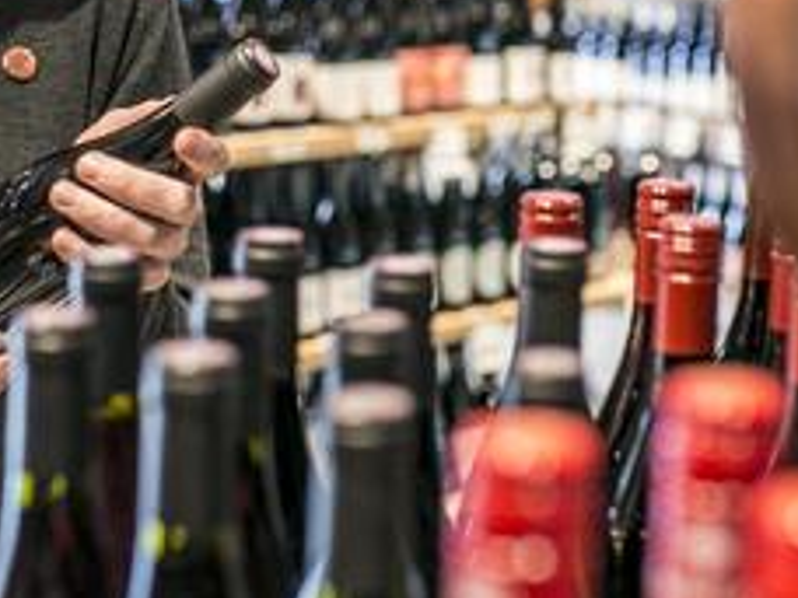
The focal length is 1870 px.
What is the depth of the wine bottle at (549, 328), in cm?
96.5
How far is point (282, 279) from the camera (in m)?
0.990
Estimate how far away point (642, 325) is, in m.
1.171
